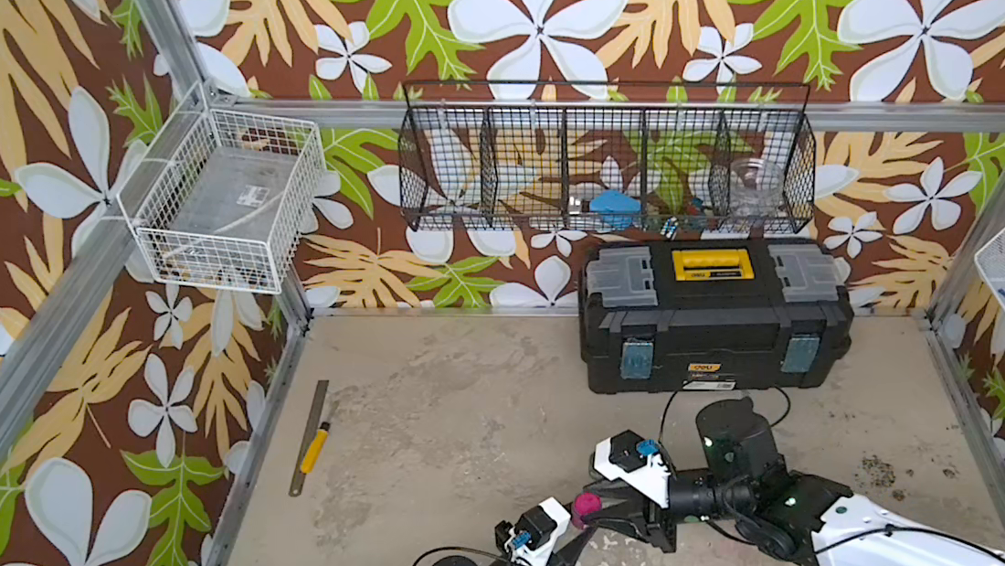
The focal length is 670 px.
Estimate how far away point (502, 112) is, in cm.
93.3
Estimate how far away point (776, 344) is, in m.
1.012
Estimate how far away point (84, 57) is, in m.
0.733
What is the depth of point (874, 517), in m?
0.576
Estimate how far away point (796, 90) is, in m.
0.932
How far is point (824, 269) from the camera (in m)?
1.062
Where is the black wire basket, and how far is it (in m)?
(569, 157), 0.986 m
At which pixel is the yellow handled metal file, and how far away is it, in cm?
(319, 432), 105.5 cm
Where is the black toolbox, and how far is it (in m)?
(655, 315), 0.986 m
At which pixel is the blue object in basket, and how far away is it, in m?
(619, 209), 0.959 m
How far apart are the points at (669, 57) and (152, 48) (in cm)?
67.0
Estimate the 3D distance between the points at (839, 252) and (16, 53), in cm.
112.5
